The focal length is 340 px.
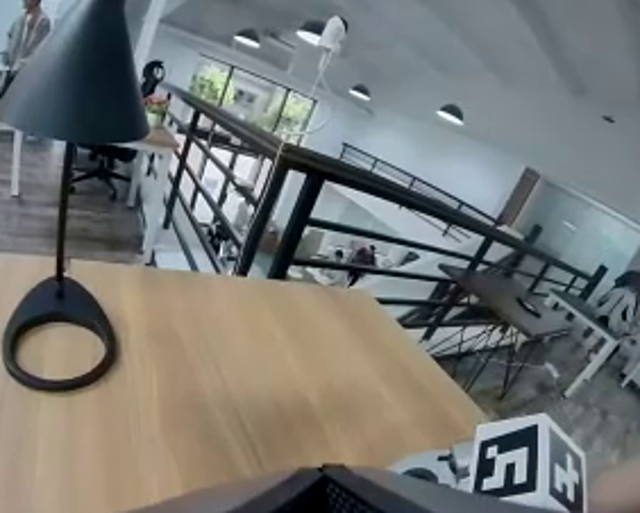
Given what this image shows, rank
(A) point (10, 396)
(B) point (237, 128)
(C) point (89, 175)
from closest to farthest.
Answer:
(A) point (10, 396), (B) point (237, 128), (C) point (89, 175)

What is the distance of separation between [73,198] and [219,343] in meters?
2.72

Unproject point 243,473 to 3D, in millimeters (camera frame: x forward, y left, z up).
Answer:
(327, 84, -238)

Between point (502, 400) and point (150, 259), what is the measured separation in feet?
8.94

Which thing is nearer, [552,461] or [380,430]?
[552,461]

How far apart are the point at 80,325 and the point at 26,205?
2.47 meters

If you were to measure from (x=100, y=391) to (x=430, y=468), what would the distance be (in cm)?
36.9

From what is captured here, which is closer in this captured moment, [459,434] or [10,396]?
[10,396]

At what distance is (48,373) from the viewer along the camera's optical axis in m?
0.33

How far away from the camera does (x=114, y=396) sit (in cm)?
34.4

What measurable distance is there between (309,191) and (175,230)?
125.0cm

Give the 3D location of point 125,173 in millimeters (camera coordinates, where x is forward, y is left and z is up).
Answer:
(3071, 1886, 845)

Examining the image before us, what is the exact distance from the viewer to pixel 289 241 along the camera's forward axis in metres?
1.30

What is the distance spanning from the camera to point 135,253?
6.792 ft

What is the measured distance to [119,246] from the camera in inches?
81.29

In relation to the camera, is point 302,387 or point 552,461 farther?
point 302,387

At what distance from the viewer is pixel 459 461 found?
225 millimetres

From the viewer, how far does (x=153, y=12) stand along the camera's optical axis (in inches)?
152.23

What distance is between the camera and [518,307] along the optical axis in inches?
69.35

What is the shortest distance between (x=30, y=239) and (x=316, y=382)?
7.152 ft

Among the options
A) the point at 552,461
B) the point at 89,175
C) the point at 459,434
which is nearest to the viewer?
the point at 552,461

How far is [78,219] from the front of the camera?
85.02 inches

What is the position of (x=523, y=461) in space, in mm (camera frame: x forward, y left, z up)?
(184, -136, -133)
